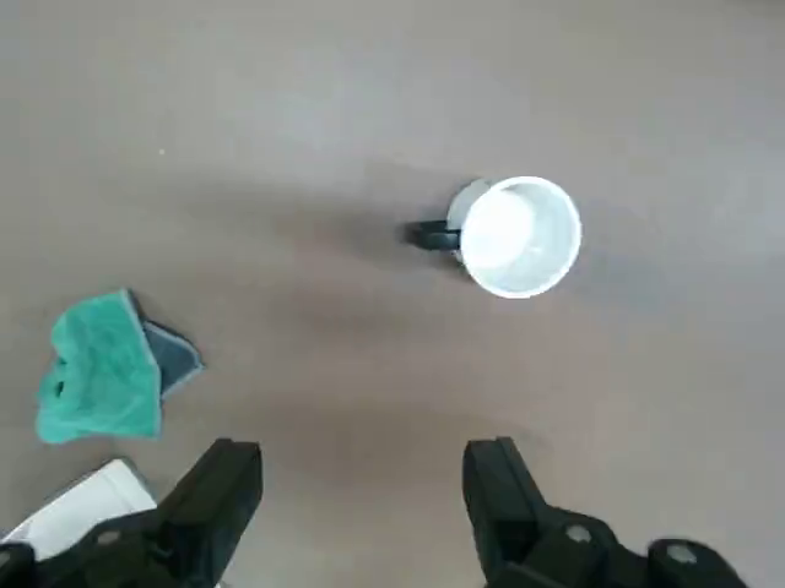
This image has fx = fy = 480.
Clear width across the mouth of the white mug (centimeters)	8.8 cm
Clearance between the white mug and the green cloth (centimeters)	24.7 cm
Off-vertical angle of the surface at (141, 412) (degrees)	59 degrees
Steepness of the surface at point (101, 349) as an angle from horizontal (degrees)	16 degrees
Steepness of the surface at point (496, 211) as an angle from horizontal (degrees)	4 degrees
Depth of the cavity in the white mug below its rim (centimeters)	7.0 cm
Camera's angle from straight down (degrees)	16 degrees
